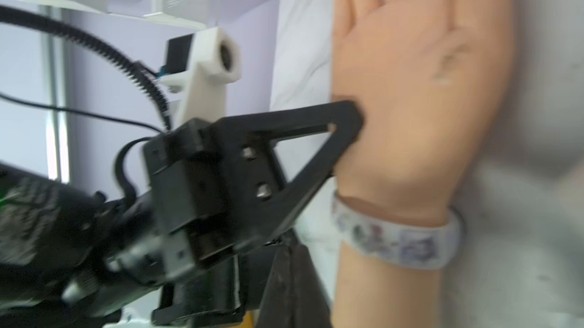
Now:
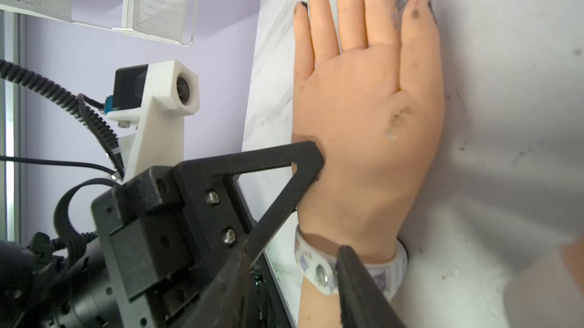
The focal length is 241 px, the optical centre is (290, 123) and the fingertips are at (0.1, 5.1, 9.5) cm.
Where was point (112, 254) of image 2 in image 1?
[156, 192]
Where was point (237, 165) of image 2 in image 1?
[273, 124]
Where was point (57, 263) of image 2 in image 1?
[114, 207]
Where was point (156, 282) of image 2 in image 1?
[193, 219]
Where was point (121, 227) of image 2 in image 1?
[165, 168]
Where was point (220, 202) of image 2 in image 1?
[255, 158]
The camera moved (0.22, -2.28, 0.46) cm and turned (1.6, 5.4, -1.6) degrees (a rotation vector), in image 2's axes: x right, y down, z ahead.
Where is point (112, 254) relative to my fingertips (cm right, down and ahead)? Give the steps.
In image 1: (156, 192)
Lens distortion: small
Without the rotation = (156, 192) rotated by (-1.6, -5.4, 1.6) degrees = (121, 199)
Disparity in y = 199 - 254 = -55 px
Pixels from centre = 199 - 123 = 76 px
Depth = (focal length * move down - pixels from centre * move ahead) / disparity = (241 * (-2.28) - 76 * 0.46) / (-55) = (-549.48 - 34.96) / (-55) = -584.44 / (-55) = 10.6 cm
Right of the camera: about -7.8 cm
Down from the camera: about 5.4 cm
From the fingertips = (right, down, depth) - fingertips = (-7.8, 5.4, 10.6) - (0.1, 5.1, 9.5) = (-7.9, 0.3, 1.1) cm
If I closed now, would that point be between the fingertips? no
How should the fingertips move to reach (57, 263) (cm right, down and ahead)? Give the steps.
In image 1: (114, 207)
Lens distortion: small
Without the rotation = (114, 207) rotated by (-1.6, -5.4, 1.6) degrees = (72, 216)
Disparity in y = 216 - 263 = -47 px
Pixels from centre = 216 - 123 = 93 px
Depth = (focal length * move down - pixels from centre * move ahead) / disparity = (241 * (-2.28) - 93 * 0.46) / (-47) = (-549.48 - 42.78) / (-47) = -592.26 / (-47) = 12.6 cm
Right of the camera: about -12.2 cm
Down from the camera: about 6.9 cm
From the fingertips = (right, down, depth) - fingertips = (-12.2, 6.9, 12.6) - (0.1, 5.1, 9.5) = (-12.3, 1.8, 3.1) cm
If I closed now, would that point be between the fingertips? no
